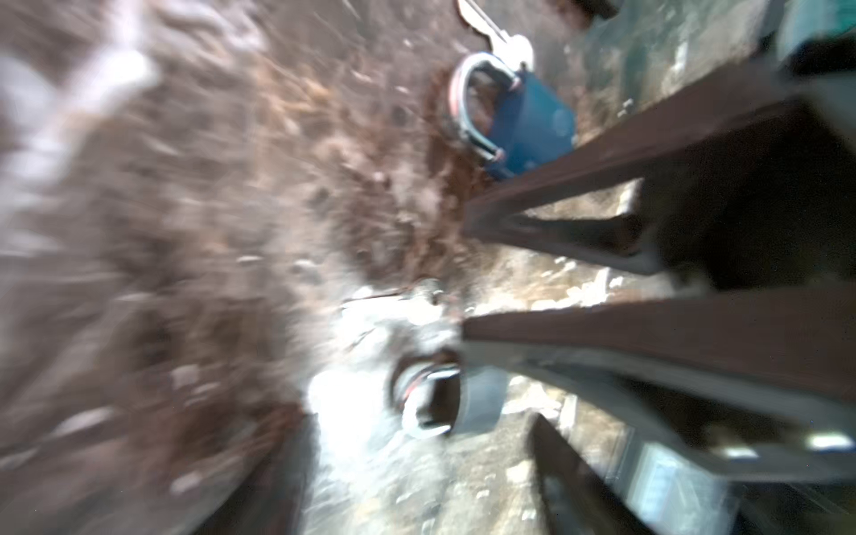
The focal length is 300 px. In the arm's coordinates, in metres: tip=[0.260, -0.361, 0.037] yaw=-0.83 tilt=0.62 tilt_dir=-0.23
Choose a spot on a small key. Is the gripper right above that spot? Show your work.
Small key: pixel (512, 49)
Spot straight below the gripper: (386, 395)
Offset right in the picture ≈ 0.055 m
Offset up in the picture ≈ 0.124 m
Picture right, in the arm's axes = (cos(yaw), sin(yaw)) = (cos(-0.83), sin(-0.83)) = (0.675, -0.738)
Picture up, in the arm's axes = (-sin(yaw), cos(yaw)) = (0.738, 0.675)
Move = offset right * picture right + offset up * picture up = 0.055 * (0.675, -0.738) + 0.124 * (0.738, 0.675) = (0.129, 0.043) m
Target = tip + move = (0.260, -0.361) + (0.129, 0.043) = (0.389, -0.318) m
Length of the move = sqrt(0.129^2 + 0.043^2) = 0.136 m
Lined up (within 0.02 m)? 0.136 >= 0.02, so no
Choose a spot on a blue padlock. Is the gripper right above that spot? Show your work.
Blue padlock: pixel (530, 136)
Spot straight below the gripper: (386, 395)
Offset right in the picture ≈ 0.054 m
Offset up in the picture ≈ 0.090 m
Picture right, in the arm's axes = (cos(yaw), sin(yaw)) = (cos(-0.83), sin(-0.83)) = (0.675, -0.738)
Picture up, in the arm's axes = (-sin(yaw), cos(yaw)) = (0.738, 0.675)
Move = offset right * picture right + offset up * picture up = 0.054 * (0.675, -0.738) + 0.090 * (0.738, 0.675) = (0.103, 0.021) m
Target = tip + move = (0.260, -0.361) + (0.103, 0.021) = (0.363, -0.340) m
Length of the move = sqrt(0.103^2 + 0.021^2) = 0.105 m
Lined up (within 0.02 m)? 0.105 >= 0.02, so no
